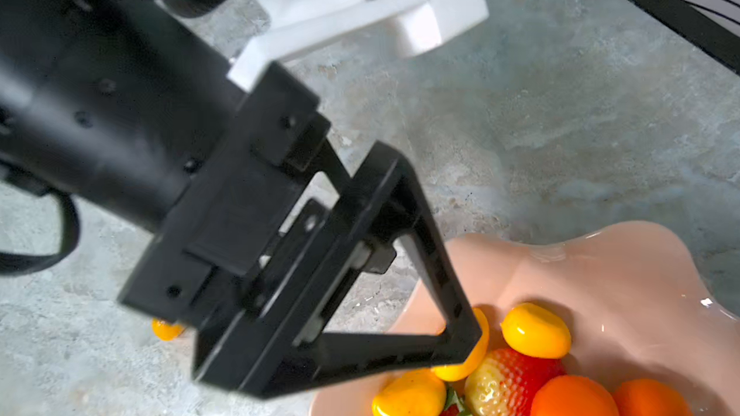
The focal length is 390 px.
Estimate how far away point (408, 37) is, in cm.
13.1
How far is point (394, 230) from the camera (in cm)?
10.6
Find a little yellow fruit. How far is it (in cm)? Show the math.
Location: (534, 333)
Edges: (505, 317), (569, 349)
Size in the image = √((569 - 505)² + (349 - 317)²) = 72 px
Physical size ≈ 3.5 cm
Distance = focal length × physical size / size in the image = 390 × 3.5 / 72 = 19.0 cm
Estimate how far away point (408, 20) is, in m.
0.127
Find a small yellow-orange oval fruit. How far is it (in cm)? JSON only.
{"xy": [410, 401], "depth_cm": 19.7}
